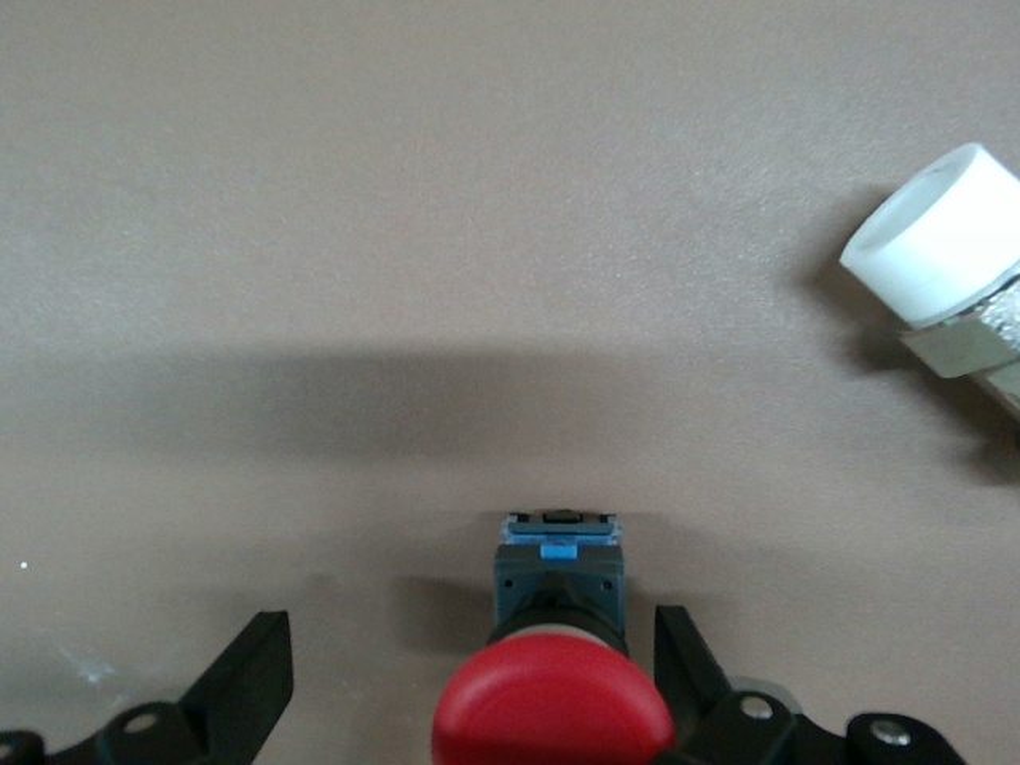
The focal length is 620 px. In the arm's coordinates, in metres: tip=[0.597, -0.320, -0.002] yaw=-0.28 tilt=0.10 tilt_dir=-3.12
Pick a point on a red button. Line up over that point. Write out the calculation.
Red button: at (539, 700)
Where the gripper would land: (484, 596)
Offset right in the image ≈ 0.020 m
Offset up in the image ≈ 0.016 m, after correcting for the viewing angle (in raw pixels, the point is below the landing spot)
Image right, in the arm's axes = (cos(yaw), sin(yaw)) = (cos(-0.28), sin(-0.28)) = (0.961, -0.276)
Image up, in the arm's axes = (-sin(yaw), cos(yaw)) = (0.276, 0.961)
Move = offset right × image right + offset up × image up = 0.020 × (0.961, -0.276) + 0.016 × (0.276, 0.961) = (0.024, 0.010) m
New position = tip + move = (0.597, -0.320) + (0.024, 0.010) = (0.621, -0.310) m
Length of the move = √(0.024² + 0.010²) = 0.026 m
Already lined up (within 0.02 m)? 0.026 ≥ 0.02, so no
